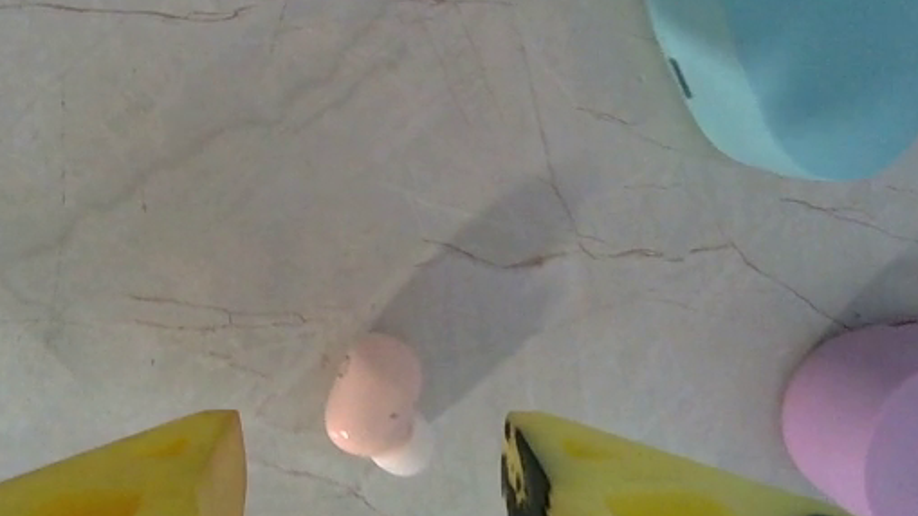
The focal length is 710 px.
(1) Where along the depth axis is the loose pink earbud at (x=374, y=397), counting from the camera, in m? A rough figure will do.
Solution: 0.12 m or so.
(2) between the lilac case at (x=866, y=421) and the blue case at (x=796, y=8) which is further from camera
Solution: The lilac case lies farther out.
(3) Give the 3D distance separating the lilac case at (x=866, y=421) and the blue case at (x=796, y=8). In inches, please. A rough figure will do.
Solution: Somewhere around 3 in.
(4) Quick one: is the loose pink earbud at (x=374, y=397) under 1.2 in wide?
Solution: yes
